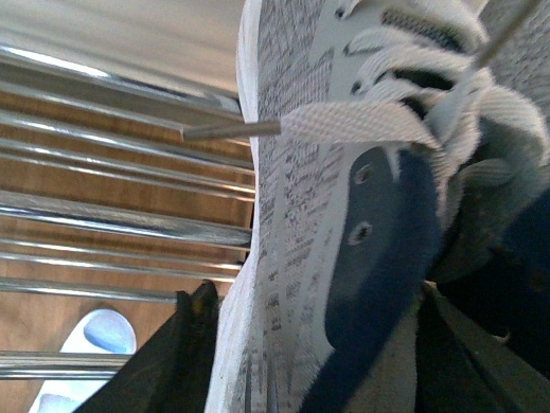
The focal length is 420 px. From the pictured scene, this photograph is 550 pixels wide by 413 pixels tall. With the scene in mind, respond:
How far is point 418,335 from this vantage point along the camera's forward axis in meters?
0.087

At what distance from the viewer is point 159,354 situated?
74mm

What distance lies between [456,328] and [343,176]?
37mm

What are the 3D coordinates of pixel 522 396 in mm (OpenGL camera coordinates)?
(37, -29, -64)

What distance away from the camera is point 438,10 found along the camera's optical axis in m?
0.113

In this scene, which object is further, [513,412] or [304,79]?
[304,79]

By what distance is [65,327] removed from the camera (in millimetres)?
685

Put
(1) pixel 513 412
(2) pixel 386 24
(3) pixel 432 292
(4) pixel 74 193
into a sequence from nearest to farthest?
(1) pixel 513 412, (3) pixel 432 292, (2) pixel 386 24, (4) pixel 74 193

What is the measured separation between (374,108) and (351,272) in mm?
31

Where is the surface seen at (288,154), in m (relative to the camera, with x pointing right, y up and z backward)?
(0.003, 0.013, -0.107)

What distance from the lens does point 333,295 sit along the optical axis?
0.083 metres

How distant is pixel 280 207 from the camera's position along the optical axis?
0.348 ft

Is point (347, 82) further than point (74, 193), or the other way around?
point (74, 193)

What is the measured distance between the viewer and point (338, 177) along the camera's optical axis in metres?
0.093

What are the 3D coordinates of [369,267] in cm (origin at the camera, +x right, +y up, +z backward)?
(1.7, -1.1, -7.7)

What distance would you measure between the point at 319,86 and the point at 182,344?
0.073 metres

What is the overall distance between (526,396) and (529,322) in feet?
0.098

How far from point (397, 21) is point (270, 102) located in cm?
4.1

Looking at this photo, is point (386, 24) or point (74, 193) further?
point (74, 193)

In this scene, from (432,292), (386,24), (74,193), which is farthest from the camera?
(74,193)

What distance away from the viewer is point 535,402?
0.063m

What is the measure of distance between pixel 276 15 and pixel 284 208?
0.064 meters

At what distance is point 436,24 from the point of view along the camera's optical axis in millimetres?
113
